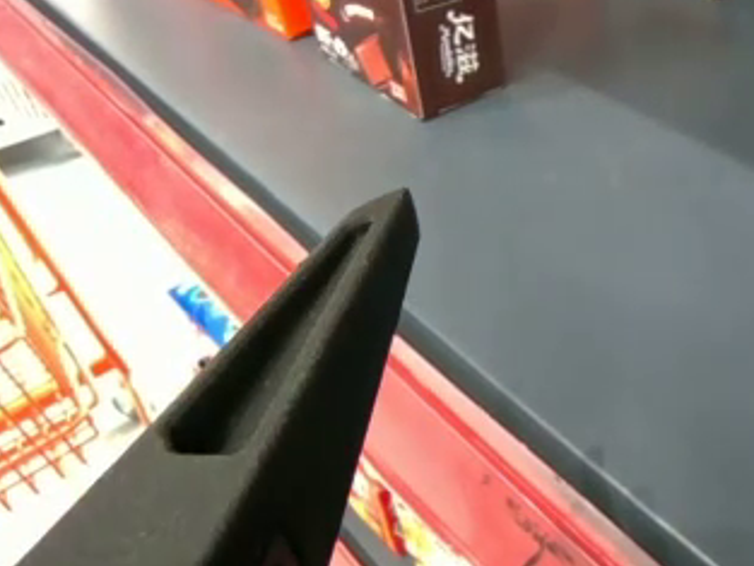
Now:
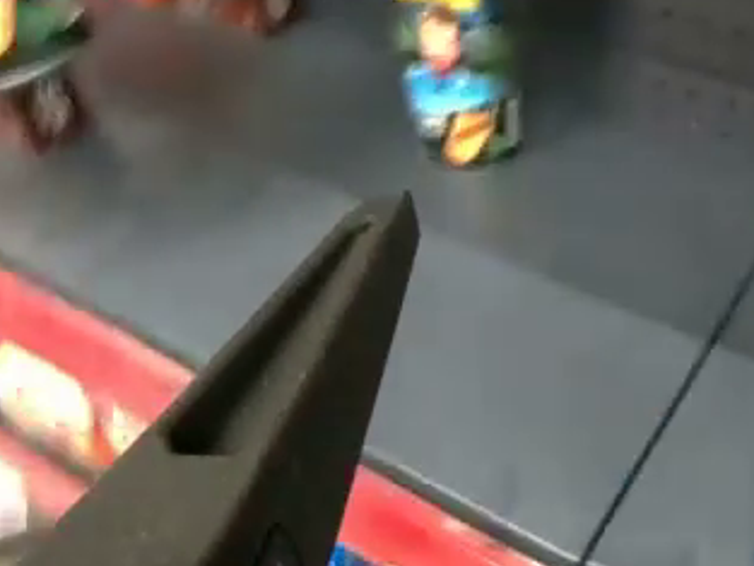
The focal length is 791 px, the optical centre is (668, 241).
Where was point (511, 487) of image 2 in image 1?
out of view
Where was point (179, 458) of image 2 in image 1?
on the gripper
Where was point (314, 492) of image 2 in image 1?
on the gripper
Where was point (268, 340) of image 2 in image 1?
on the gripper
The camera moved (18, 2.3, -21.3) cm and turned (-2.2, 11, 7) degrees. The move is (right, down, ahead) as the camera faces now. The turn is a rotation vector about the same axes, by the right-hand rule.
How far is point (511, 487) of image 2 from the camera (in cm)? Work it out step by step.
In image 1: out of view, so can't triangulate
Estimated depth ≈ 34.0 cm
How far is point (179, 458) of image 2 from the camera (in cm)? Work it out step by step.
In image 1: it moves with the camera, so can't triangulate
Estimated depth ≈ 7.4 cm
